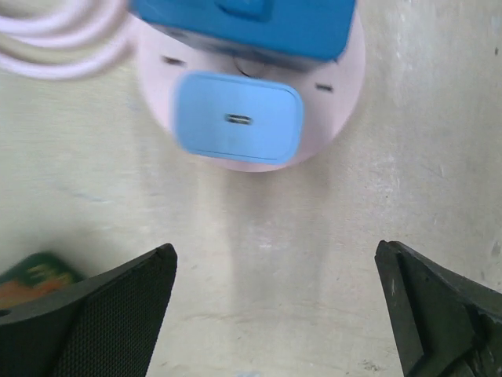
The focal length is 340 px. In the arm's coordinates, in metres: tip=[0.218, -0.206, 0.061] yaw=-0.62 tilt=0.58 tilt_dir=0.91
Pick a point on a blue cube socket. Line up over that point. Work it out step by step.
Blue cube socket: pixel (238, 113)
Going straight down, the gripper lands at: (283, 211)
Error right in the picture ≈ -0.014 m
Error up in the picture ≈ 0.058 m
Picture right, in the arm's axes = (cos(yaw), sin(yaw)) = (cos(-0.62), sin(-0.62)) = (0.814, -0.581)
Picture up, in the arm's axes = (-sin(yaw), cos(yaw)) = (0.581, 0.814)
Move = error right * picture right + error up * picture up = -0.014 * (0.814, -0.581) + 0.058 * (0.581, 0.814) = (0.022, 0.055) m
Target = tip + move = (0.218, -0.206) + (0.022, 0.055) = (0.240, -0.151) m
Distance to move = sqrt(0.022^2 + 0.055^2) = 0.059 m
Lined up to begin with (within 0.02 m)? 0.059 >= 0.02, so no
